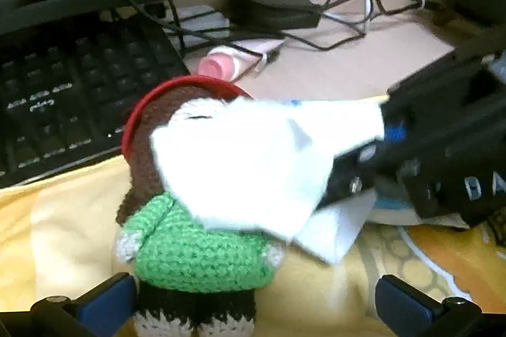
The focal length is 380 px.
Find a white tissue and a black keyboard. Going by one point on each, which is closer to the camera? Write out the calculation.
White tissue: at (254, 166), depth ≈ 14.5 cm
Black keyboard: at (4, 126), depth ≈ 21.5 cm
Depths: 14.5 < 21.5
Answer: white tissue
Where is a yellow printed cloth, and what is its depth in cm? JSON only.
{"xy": [19, 236], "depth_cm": 18.8}
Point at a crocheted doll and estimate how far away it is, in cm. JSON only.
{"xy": [199, 251], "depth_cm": 13.8}
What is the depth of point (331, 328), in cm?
16.4
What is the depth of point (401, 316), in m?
0.115
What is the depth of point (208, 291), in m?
0.141
